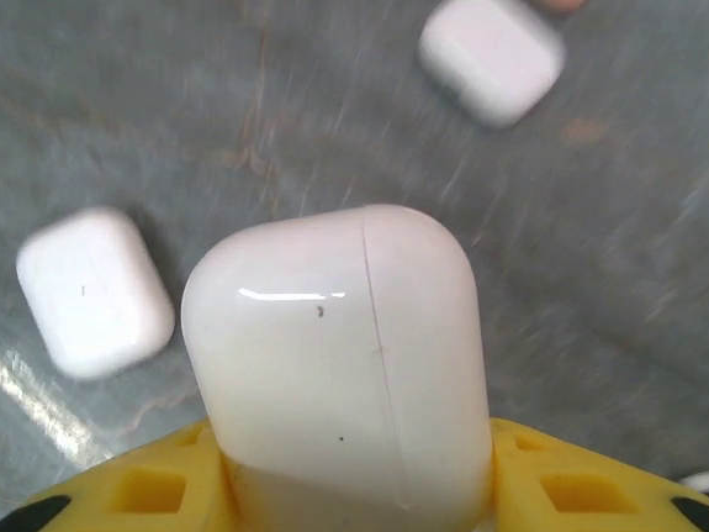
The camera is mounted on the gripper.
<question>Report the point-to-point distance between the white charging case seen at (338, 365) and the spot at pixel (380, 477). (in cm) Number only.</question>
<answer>1.8</answer>
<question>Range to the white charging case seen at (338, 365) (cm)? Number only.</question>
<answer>6.7</answer>
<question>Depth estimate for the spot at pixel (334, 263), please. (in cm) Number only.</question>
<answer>6.7</answer>
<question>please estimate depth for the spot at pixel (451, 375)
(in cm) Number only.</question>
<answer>6.8</answer>
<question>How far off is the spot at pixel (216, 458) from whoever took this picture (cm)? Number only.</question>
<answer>7.5</answer>
